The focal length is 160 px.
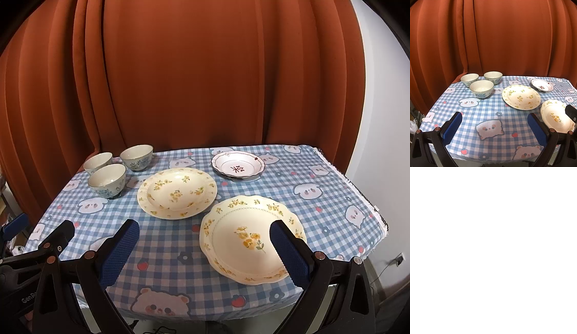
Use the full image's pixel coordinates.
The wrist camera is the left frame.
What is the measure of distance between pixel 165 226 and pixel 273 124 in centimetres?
60.4

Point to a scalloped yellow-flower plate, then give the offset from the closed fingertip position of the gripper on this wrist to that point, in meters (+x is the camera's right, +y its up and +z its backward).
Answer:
(249,235), offset (0.094, -0.085, -0.171)

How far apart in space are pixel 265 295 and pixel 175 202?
0.970 feet

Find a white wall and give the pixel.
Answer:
(384, 128)

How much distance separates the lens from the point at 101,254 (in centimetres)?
6.3

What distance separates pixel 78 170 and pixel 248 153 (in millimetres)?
795

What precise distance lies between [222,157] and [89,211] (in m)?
0.471

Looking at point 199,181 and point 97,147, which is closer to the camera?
point 199,181

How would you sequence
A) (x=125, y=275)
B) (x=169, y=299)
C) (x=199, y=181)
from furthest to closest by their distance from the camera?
(x=199, y=181) > (x=125, y=275) > (x=169, y=299)

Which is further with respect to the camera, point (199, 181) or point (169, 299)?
point (199, 181)

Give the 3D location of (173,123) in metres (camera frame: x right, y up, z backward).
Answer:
(-0.120, 0.209, -0.598)

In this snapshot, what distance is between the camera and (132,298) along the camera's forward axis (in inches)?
7.53

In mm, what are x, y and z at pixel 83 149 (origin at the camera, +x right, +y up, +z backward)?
(-597, 134, -612)

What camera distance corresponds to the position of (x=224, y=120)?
60.7 centimetres

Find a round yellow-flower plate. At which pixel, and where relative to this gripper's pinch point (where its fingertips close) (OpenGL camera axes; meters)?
(177, 192), offset (-0.074, -0.007, -0.299)

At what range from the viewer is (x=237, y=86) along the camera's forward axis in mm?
520

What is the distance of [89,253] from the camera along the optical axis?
6.1 centimetres

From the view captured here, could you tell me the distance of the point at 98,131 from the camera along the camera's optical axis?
54.2 centimetres

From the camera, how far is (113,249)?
0.070 m

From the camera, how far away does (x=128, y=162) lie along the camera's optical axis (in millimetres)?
477
